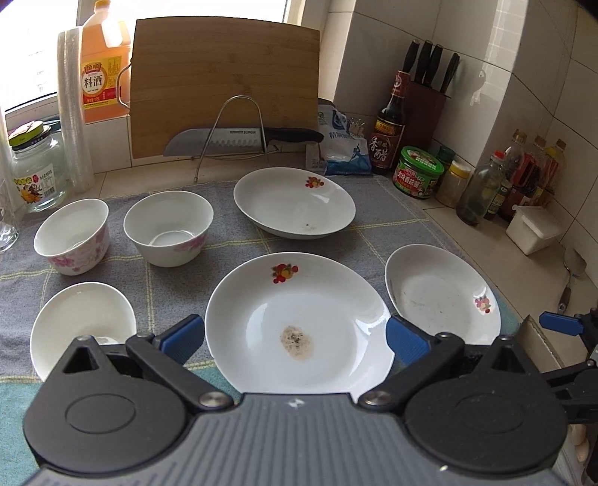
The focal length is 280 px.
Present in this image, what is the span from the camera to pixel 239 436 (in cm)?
4.8

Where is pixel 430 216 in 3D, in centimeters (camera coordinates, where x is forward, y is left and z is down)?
(51.0, -26.9, -6.9)

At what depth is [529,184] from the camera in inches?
20.40

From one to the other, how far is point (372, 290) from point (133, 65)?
48.5 centimetres

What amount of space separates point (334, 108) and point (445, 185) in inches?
11.67

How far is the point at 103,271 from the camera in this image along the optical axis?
280mm

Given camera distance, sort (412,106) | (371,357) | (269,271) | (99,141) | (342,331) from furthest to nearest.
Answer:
(412,106), (99,141), (269,271), (342,331), (371,357)

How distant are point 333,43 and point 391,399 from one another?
67.6cm

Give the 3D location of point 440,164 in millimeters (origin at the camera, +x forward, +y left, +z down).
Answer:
(543, -324, -193)

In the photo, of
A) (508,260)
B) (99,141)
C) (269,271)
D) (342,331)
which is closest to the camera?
(342,331)

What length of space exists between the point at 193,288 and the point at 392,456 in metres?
0.285

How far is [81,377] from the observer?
0.056m

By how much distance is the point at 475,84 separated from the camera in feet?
1.474

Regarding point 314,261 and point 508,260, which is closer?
point 314,261

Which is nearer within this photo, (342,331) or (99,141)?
(342,331)

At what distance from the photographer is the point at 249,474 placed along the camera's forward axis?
3.8 centimetres

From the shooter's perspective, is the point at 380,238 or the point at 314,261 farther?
the point at 380,238

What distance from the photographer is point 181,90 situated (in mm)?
378

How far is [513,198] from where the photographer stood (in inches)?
21.76

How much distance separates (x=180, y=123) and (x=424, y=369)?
1.546ft

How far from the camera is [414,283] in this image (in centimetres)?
35.3

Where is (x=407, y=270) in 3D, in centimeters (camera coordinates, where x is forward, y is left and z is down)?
(35.8, -15.2, 2.6)

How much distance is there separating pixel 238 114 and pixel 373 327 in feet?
1.313
